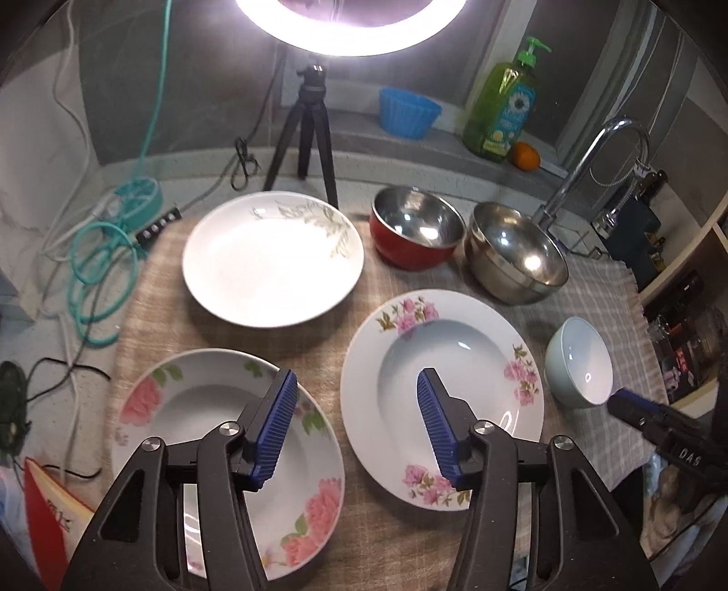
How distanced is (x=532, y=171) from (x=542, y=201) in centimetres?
7.4

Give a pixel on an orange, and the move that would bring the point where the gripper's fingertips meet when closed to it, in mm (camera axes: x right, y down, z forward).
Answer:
(525,155), offset (345, -339, 317)

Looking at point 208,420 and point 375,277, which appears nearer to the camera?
point 208,420

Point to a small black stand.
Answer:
[309,131]

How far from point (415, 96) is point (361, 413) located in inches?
20.42

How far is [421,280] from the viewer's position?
0.309m

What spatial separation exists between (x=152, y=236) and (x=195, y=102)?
0.728 ft

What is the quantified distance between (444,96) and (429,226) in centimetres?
35.8

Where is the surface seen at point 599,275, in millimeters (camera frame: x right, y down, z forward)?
(522, -58, 442)

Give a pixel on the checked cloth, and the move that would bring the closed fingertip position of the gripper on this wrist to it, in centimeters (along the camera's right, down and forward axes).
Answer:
(591, 291), offset (44.4, -5.6, 26.9)

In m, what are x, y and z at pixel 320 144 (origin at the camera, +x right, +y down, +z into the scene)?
(-0.048, -0.196, 0.306)

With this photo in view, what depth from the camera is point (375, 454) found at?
0.587ft

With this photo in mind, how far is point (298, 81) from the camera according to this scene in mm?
380

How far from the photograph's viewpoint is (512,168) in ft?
1.544

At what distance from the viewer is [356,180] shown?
1.466 ft

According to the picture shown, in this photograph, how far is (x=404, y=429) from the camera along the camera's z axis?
20.9cm

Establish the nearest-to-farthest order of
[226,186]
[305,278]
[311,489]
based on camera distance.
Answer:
[311,489], [305,278], [226,186]

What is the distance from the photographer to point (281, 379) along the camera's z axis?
0.107 m

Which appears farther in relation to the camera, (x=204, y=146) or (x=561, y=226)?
(x=561, y=226)

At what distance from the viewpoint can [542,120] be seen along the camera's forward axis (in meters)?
0.490

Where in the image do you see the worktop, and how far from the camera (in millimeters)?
(318,349), 238 millimeters
